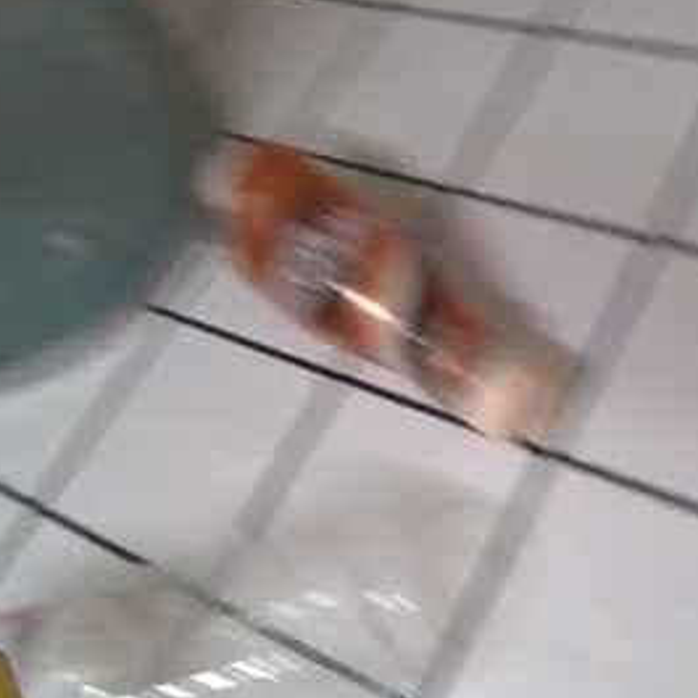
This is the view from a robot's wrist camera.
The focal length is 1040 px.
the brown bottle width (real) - 0.05 metres
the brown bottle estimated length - 0.17 metres
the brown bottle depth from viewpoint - 0.39 metres
